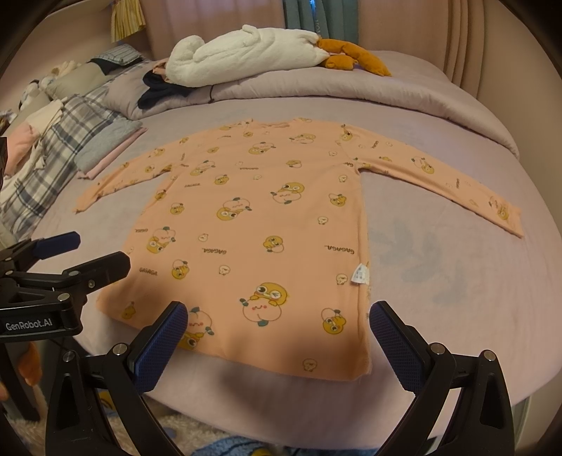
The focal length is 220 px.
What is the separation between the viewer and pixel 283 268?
22.8 centimetres

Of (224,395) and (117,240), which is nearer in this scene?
(224,395)

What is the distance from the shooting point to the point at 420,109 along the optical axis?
0.442m

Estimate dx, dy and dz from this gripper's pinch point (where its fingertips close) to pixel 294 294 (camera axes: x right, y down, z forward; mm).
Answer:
(13, 17, 81)

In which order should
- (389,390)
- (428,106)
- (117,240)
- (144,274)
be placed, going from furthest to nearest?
(428,106), (117,240), (144,274), (389,390)

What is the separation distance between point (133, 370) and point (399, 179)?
1.210 ft

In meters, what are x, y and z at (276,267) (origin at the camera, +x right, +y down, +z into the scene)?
(-0.004, 0.029, 0.230)

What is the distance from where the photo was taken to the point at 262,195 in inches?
11.72

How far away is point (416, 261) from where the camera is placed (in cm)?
21.5

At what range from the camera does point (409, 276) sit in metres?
0.206

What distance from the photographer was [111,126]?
491 mm

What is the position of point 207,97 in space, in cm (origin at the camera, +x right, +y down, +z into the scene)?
(-24.7, -48.7, 58.9)

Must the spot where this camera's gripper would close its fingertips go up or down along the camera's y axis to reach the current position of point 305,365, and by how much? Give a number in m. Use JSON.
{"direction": "down", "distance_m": 0.075}

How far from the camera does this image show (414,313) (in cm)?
18.2

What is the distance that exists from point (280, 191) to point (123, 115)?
3.007 feet

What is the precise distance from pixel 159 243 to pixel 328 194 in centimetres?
24.2

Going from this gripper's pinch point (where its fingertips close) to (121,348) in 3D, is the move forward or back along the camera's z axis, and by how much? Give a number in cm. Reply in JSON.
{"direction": "back", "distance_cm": 6.7}

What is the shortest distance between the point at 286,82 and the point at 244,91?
5.34 inches

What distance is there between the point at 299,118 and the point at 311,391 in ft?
1.644

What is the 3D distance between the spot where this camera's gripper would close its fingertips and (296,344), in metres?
0.079

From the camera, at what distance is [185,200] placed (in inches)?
12.28

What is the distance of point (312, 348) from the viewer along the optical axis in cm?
17.8

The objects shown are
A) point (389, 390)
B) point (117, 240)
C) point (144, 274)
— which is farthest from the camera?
point (117, 240)

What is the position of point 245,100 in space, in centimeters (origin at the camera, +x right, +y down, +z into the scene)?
(-10.6, -43.3, 56.0)

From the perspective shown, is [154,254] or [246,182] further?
[246,182]

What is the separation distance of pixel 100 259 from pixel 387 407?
0.830ft

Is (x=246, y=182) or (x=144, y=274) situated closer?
(x=144, y=274)
